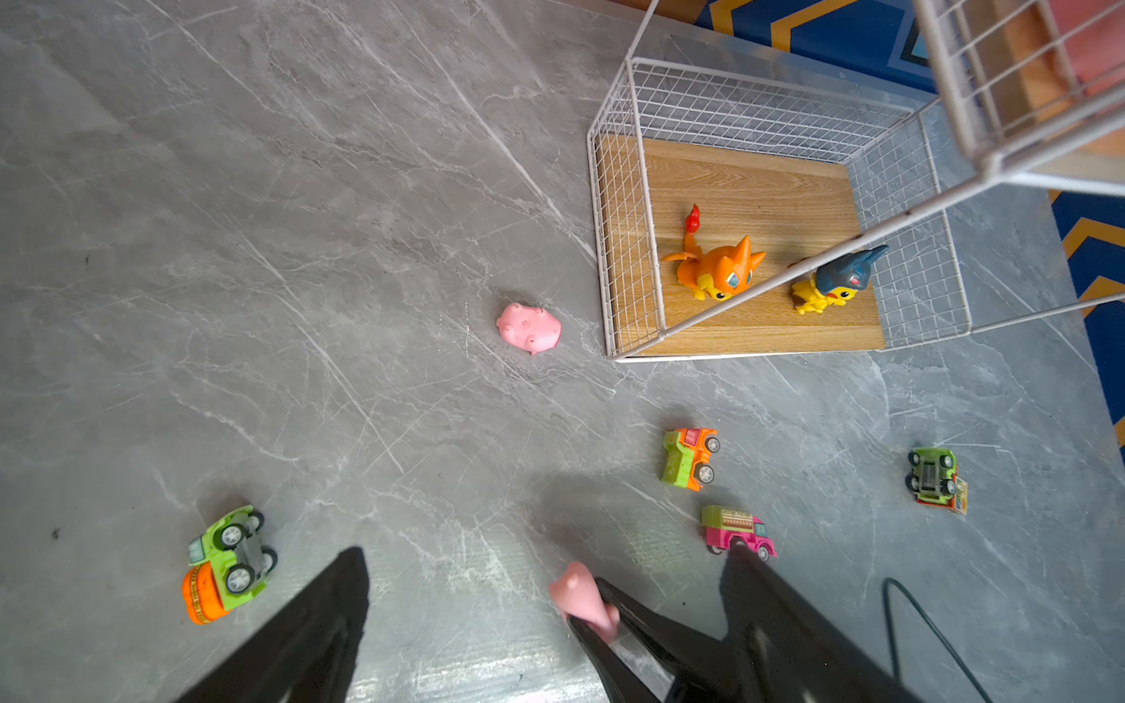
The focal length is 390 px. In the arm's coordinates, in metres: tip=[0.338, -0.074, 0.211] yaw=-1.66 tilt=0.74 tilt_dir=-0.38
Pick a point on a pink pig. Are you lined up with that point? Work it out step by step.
Pink pig: at (529, 326)
Spot straight below the gripper: (473, 489)
Offset right in the image ~ 0.033 m
Offset up in the image ~ 0.106 m
Image right, in the arm's axes = (cos(yaw), sin(yaw)) = (cos(-1.66), sin(-1.66)) = (-0.089, -0.996)
Image up, in the arm's axes = (-sin(yaw), cos(yaw)) = (0.996, -0.089)
Move = offset right * image right + offset up * image up = 0.033 * (-0.089, -0.996) + 0.106 * (0.996, -0.089) = (0.103, -0.042) m
Goal = tip + move = (0.338, -0.074) + (0.103, -0.042) = (0.441, -0.116) m
Distance to move = sqrt(0.103**2 + (-0.042)**2) = 0.111 m
Lined up (within 0.02 m)? 0.111 >= 0.02, so no
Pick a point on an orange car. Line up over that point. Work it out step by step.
Orange car: at (689, 445)
Spot straight below the gripper: (473, 489)
Offset right in the image ~ 0.160 m
Offset up in the image ~ 0.027 m
Image right, in the arm's axes = (cos(yaw), sin(yaw)) = (cos(-1.66), sin(-1.66)) = (-0.089, -0.996)
Image up, in the arm's axes = (-sin(yaw), cos(yaw)) = (0.996, -0.089)
Move = offset right * image right + offset up * image up = 0.160 * (-0.089, -0.996) + 0.027 * (0.996, -0.089) = (0.013, -0.162) m
Goal = tip + move = (0.338, -0.074) + (0.013, -0.162) = (0.351, -0.236) m
Distance to move = sqrt(0.013**2 + (-0.162)**2) = 0.163 m
Already lined up (within 0.02 m)? 0.163 >= 0.02, so no
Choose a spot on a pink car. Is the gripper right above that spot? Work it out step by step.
Pink car: at (732, 525)
Spot straight below the gripper: (473, 489)
Offset right in the image ~ 0.193 m
Offset up in the image ~ -0.028 m
Image right, in the arm's axes = (cos(yaw), sin(yaw)) = (cos(-1.66), sin(-1.66)) = (-0.089, -0.996)
Image up, in the arm's axes = (-sin(yaw), cos(yaw)) = (0.996, -0.089)
Move = offset right * image right + offset up * image up = 0.193 * (-0.089, -0.996) + (-0.028) * (0.996, -0.089) = (-0.045, -0.190) m
Goal = tip + move = (0.338, -0.074) + (-0.045, -0.190) = (0.293, -0.264) m
Distance to move = sqrt((-0.045)**2 + (-0.190)**2) = 0.195 m
Lined up (within 0.02 m)? 0.195 >= 0.02, so no
